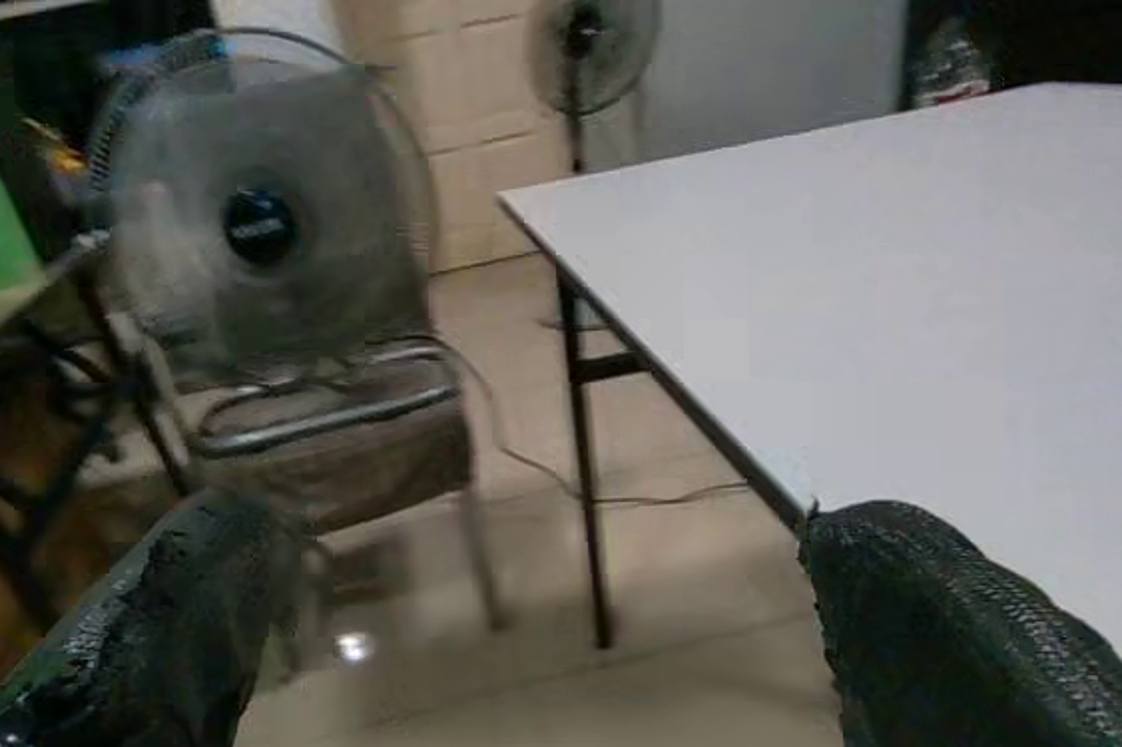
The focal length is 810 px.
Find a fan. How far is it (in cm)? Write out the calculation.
Position in the image: (260, 178)
Edge pixels: (92, 215), (429, 184)
Size in the image = sqrt((429 - 92)^2 + (215 - 184)^2) = 338 px
Physical size ≈ 41.1 cm
Distance = focal length * physical size / size in the image = 810 * 41.1 / 338 = 98.5 cm
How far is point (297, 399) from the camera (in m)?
1.131
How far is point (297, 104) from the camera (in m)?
0.964
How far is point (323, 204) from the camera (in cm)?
97.5
